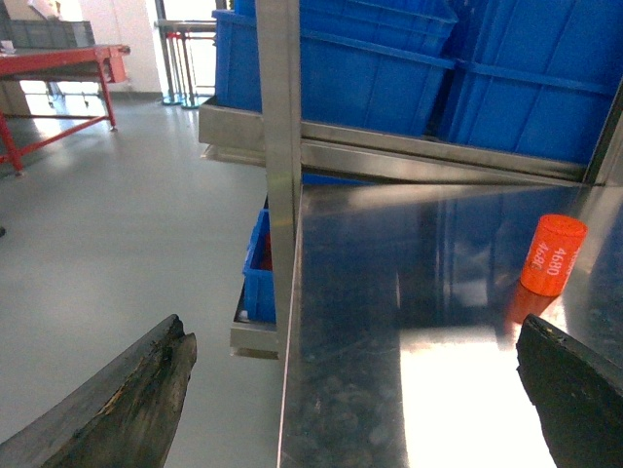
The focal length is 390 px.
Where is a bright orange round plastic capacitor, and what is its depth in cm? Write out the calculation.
Pixel: (559, 238)
Endpoints: (537, 292), (567, 216)
Size in the image = sqrt((567 - 537)**2 + (292 - 216)**2) = 82 px
Real size ~ 9.0 cm
Depth = focal length * real size / size in the image = 390 * 9.0 / 82 = 42.8 cm
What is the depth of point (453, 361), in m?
0.36
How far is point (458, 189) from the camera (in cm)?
71.6
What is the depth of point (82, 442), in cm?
6.2
